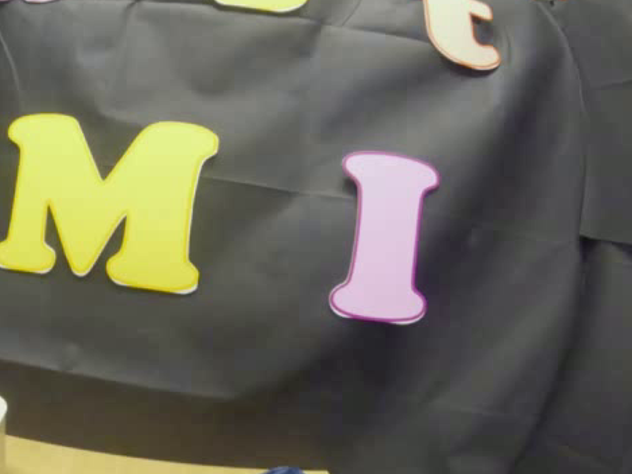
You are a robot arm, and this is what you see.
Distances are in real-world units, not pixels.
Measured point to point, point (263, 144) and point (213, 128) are 81 millimeters apart.
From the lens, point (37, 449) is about 572 millimeters away.
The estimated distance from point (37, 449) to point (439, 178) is 871 millimeters.
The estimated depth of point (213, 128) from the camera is 668 millimeters.
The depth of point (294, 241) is 683 millimeters.
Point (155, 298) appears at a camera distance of 644 millimeters.
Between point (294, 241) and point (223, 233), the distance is 109 millimeters.
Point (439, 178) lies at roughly 714 millimeters from the camera.
